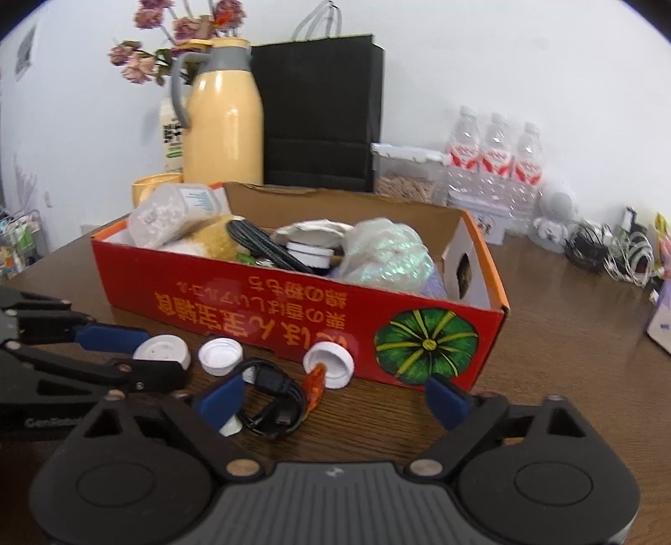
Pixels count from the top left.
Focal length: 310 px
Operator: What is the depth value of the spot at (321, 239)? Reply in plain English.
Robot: About 26.1 centimetres.
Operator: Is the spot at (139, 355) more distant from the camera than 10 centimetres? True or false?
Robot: true
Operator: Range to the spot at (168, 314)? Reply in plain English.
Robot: Roughly 22.2 centimetres.
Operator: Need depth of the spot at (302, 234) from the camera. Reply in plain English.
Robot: Its depth is about 25.6 centimetres.
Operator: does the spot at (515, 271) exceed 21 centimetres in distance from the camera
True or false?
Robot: true
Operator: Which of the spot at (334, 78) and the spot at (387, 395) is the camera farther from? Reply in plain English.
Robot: The spot at (334, 78), I'd say.
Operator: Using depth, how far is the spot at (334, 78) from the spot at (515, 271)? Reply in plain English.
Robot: Best guess: 41.9 centimetres.
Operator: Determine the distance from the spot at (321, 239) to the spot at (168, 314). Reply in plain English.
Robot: 14.1 centimetres or so.
